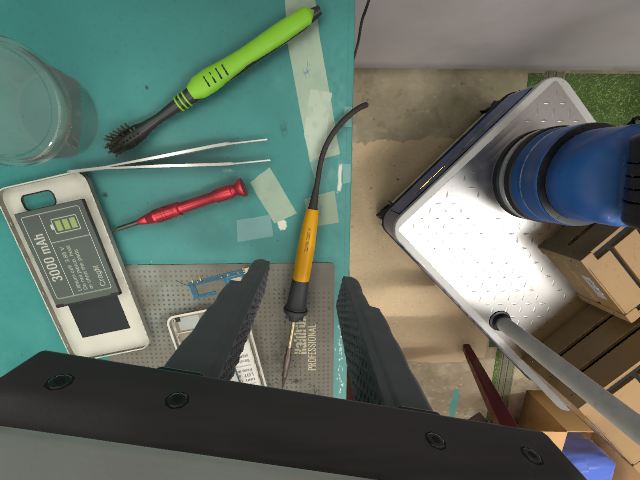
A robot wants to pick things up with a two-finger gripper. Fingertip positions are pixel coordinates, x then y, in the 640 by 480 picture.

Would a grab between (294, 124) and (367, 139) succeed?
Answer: No

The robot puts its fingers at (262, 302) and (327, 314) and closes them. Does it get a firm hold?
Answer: Yes

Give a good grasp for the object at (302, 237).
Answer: [[283, 249], [325, 258]]

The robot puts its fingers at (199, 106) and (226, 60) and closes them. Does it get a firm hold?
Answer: No

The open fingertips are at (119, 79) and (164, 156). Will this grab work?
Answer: No

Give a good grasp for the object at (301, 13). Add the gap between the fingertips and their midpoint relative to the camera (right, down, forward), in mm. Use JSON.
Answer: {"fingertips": [[196, 58], [228, 107]], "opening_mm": 38, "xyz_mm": [-78, -114, 212]}

